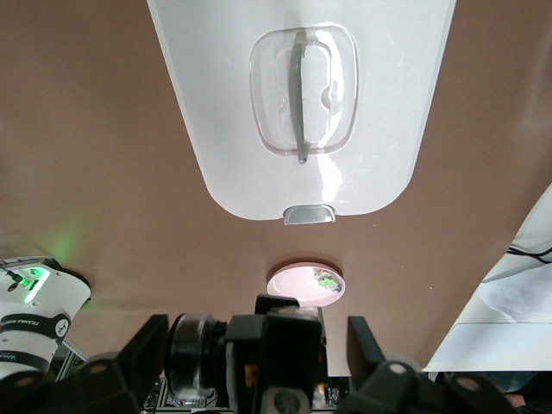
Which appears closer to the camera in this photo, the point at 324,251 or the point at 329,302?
the point at 324,251

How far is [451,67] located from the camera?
433mm

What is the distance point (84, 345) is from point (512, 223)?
1244 mm

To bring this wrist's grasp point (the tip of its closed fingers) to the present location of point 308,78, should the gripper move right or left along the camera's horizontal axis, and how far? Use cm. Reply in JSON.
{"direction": "right", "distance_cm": 3.6}

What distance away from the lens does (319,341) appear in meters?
0.129

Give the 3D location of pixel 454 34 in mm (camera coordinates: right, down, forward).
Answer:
(214, -214, 404)

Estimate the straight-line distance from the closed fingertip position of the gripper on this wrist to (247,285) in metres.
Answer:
0.665

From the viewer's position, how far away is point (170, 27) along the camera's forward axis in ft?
0.855

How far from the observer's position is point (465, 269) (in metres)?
0.760

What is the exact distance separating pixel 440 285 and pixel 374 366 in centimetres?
79.3

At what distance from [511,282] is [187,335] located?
0.891 metres

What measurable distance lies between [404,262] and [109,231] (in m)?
0.629

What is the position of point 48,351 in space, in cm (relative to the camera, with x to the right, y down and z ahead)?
(-48.5, 29.7, 69.9)

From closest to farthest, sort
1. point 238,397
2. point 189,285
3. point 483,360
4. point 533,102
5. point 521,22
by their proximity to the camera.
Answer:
point 238,397 < point 521,22 < point 533,102 < point 189,285 < point 483,360

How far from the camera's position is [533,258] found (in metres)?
0.730

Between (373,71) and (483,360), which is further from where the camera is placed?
(483,360)

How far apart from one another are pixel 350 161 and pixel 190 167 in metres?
0.299

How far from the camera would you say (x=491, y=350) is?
1106 mm

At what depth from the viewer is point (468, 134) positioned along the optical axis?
1.649ft

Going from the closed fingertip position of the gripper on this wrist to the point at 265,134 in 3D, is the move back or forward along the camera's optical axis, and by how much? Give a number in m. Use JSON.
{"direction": "forward", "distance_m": 0.170}

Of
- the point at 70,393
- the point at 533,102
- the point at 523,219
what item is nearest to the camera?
the point at 70,393

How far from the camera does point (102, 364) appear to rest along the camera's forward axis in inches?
4.26

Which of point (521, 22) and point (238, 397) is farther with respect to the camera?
point (521, 22)

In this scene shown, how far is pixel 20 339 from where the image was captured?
669 millimetres

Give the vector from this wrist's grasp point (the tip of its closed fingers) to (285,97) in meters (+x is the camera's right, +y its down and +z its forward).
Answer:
(0.016, -0.166, 0.142)

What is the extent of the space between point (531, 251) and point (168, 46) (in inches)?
31.88

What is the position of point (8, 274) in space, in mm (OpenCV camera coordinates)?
(-608, 144, 745)
